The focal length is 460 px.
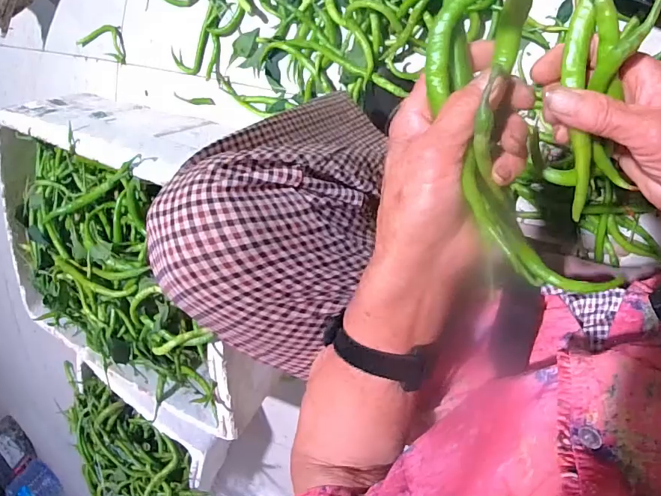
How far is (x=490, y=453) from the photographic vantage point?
22.9 cm

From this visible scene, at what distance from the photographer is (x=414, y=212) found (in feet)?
0.766

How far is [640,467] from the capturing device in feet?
0.576

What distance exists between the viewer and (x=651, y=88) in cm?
19.0

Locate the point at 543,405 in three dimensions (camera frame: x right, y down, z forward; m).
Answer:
(0.116, 0.094, 0.233)

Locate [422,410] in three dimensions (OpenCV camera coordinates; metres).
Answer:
(0.073, 0.144, 0.384)

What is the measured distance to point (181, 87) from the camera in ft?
2.521

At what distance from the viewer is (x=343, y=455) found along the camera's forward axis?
1.056 ft

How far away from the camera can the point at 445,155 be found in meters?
0.221

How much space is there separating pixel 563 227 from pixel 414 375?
40.8 centimetres

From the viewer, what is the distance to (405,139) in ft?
0.811

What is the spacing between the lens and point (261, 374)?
0.743 m

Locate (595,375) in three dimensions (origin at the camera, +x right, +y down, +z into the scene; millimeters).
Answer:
(146, 78, 226)

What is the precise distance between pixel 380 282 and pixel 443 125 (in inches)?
3.65
